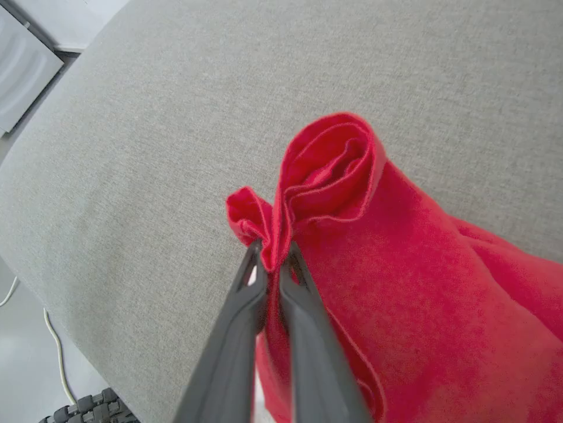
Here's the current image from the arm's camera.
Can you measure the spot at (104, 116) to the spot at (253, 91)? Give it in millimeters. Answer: 190
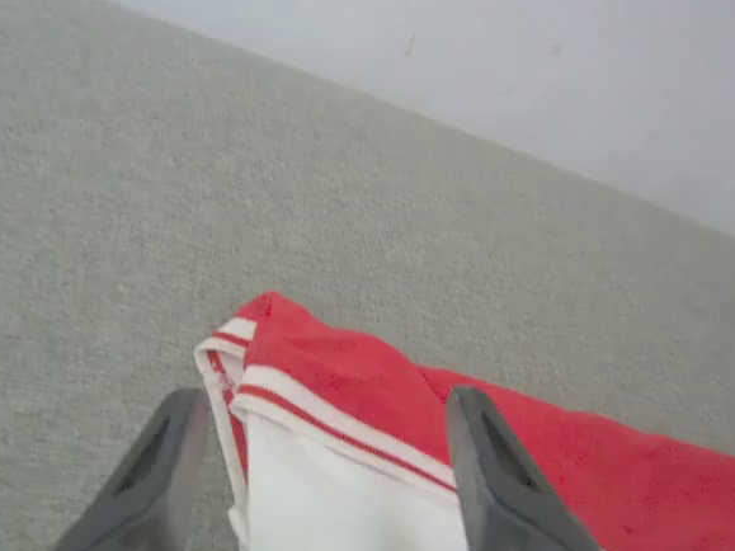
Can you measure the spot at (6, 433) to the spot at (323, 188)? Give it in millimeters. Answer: 181
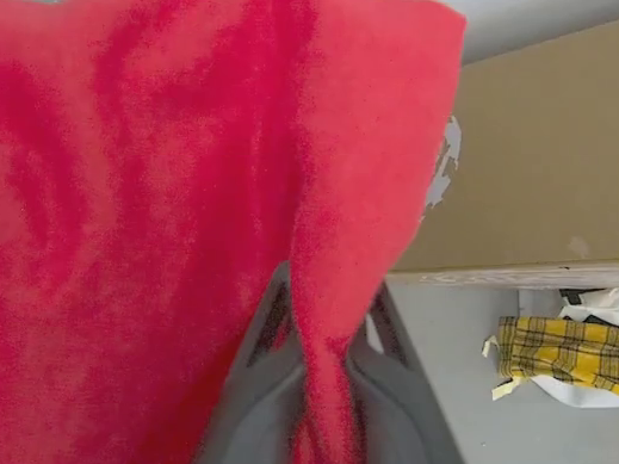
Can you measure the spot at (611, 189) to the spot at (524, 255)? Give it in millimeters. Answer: 103
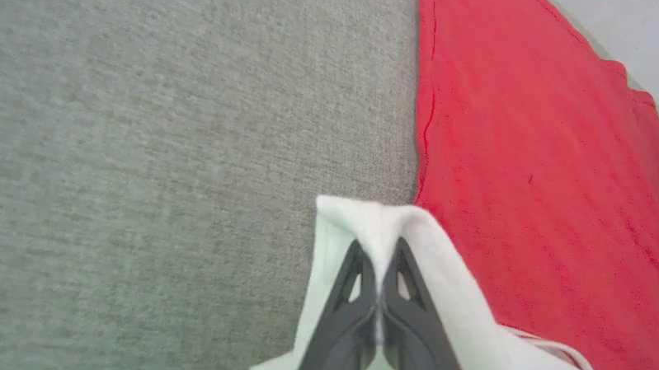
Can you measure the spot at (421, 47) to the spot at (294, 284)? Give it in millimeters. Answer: 122
